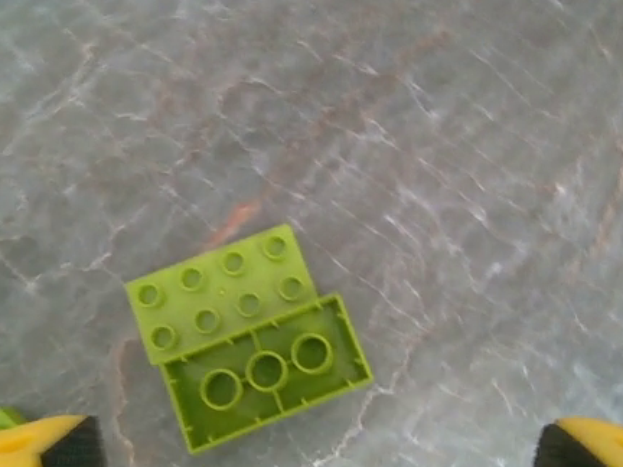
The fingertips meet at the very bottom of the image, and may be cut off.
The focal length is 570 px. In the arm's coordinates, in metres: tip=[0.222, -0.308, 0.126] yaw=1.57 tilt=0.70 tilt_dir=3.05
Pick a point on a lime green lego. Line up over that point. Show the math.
Lime green lego: pixel (0, 414)
Spot straight below the gripper: (302, 412)
Error right in the image ≈ -0.103 m
Error up in the image ≈ 0.000 m
Image right, in the arm's axes = (cos(yaw), sin(yaw)) = (cos(1.57), sin(1.57)) = (0.001, 1.000)
Image up, in the arm's axes = (-sin(yaw), cos(yaw)) = (-1.000, 0.001)
Move = error right × image right + error up × image up = -0.103 × (0.001, 1.000) + 0.000 × (-1.000, 0.001) = (0.000, -0.103) m
Goal = tip + move = (0.222, -0.308) + (0.000, -0.103) = (0.222, -0.411) m
Length of the move = √(0.000² + (-0.103)²) = 0.103 m
Lined up to begin with (within 0.02 m)? 0.103 ≥ 0.02, so no
